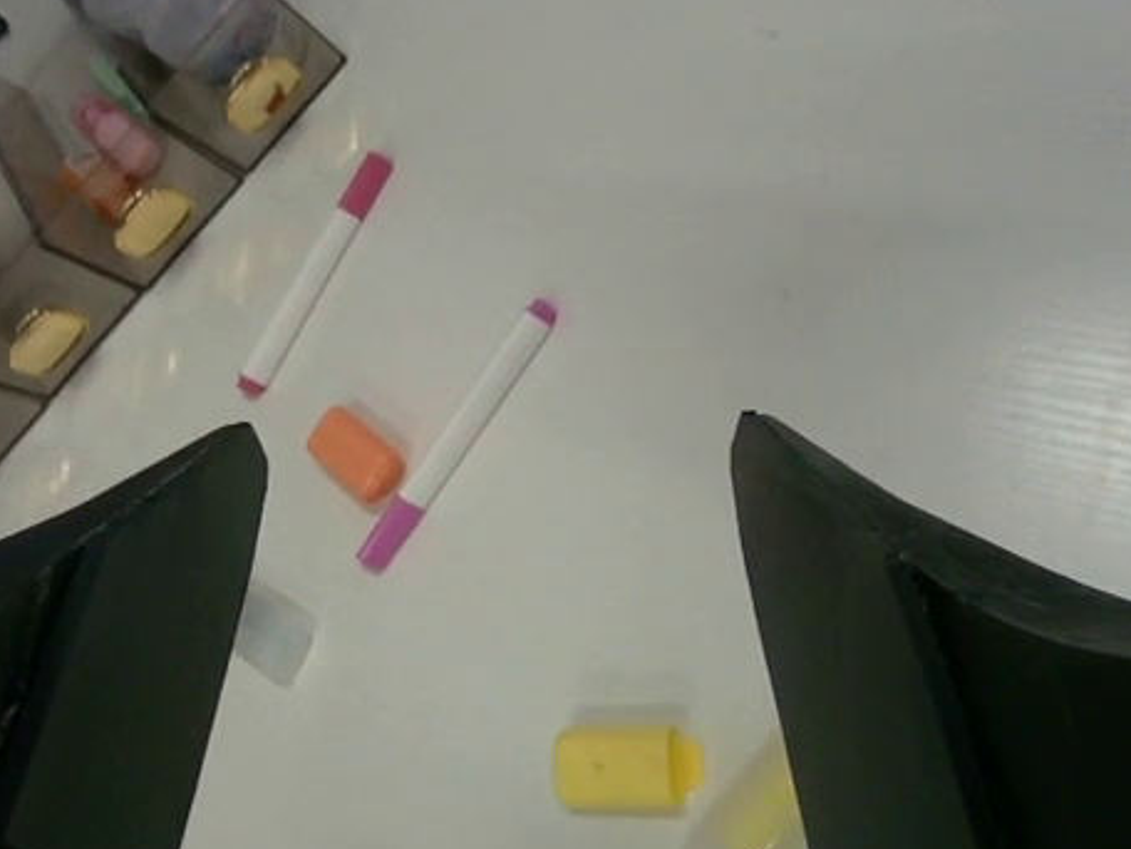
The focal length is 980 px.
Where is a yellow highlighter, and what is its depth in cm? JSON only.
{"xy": [611, 768], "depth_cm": 29.5}
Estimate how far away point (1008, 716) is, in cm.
6.4
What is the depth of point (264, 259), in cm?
46.5
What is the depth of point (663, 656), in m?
0.315
